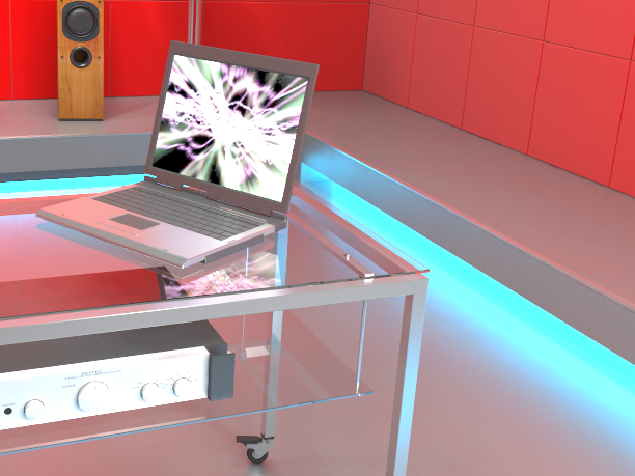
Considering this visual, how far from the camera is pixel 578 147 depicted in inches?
151

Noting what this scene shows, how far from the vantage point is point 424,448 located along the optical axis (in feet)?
7.46

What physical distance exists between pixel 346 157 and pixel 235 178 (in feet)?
7.60

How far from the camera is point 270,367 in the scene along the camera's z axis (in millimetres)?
1573

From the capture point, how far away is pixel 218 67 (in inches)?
65.6

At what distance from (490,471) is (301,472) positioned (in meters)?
0.44

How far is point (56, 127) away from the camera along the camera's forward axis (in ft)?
13.2

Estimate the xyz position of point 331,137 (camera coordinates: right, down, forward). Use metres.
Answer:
(0.06, -0.46, 4.20)

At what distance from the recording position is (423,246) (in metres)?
3.64

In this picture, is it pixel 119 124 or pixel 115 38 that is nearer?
pixel 119 124

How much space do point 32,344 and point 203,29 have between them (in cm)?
367

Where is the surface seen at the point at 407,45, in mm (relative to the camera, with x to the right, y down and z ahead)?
(475, -1026, 4898)

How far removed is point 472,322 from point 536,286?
0.24 meters

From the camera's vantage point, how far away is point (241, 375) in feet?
5.04

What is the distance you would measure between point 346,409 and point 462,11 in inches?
103

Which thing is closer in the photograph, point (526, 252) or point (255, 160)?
point (255, 160)

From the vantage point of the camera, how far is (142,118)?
4.30 metres

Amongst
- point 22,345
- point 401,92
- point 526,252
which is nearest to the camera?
point 22,345

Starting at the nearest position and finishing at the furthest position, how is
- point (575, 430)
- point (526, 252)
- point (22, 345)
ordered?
point (22, 345), point (575, 430), point (526, 252)

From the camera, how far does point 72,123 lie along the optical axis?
4.10 metres

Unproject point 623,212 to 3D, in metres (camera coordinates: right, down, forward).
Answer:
(1.09, -0.10, 3.41)

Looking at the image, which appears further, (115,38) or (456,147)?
(115,38)

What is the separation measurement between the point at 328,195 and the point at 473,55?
983 mm
